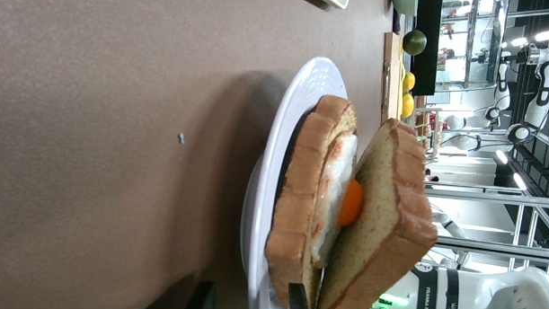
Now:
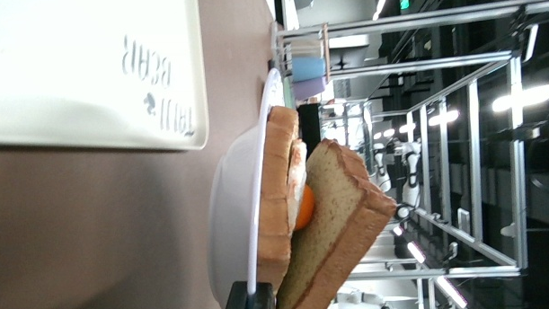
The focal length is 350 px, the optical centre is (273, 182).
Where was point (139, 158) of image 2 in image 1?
[297, 1]
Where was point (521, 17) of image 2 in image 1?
out of view
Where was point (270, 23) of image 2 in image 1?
out of view
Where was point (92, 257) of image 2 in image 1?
[264, 82]
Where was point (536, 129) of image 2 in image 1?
out of view
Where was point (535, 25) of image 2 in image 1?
out of view
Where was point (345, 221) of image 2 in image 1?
moved
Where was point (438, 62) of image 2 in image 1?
out of view
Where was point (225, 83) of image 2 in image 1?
out of view
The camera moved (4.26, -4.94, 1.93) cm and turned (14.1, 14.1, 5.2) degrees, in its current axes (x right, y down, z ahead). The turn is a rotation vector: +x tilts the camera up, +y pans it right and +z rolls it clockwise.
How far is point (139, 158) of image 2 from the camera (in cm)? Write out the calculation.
Match in image 1: (297, 1)
Lens distortion: small
Corrected for the turn = (297, 1) rotated by (-14.1, -14.1, -5.2) degrees = (200, 100)
Parallax in x = 200 - 139 = 61 px
Pixels from centre = 200 - 273 = -73 px
Depth = (focal length · move right - pixels from centre · move ahead) / parallax = (350 · 4.26 - (-73) · 1.93) / 61 = (1491 - (-140.89)) / 61 = 1631.89 / 61 = 26.8 cm
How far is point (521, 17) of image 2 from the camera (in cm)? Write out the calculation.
Match in image 1: out of view, so can't triangulate
Depth by eye ≈ 117.4 cm
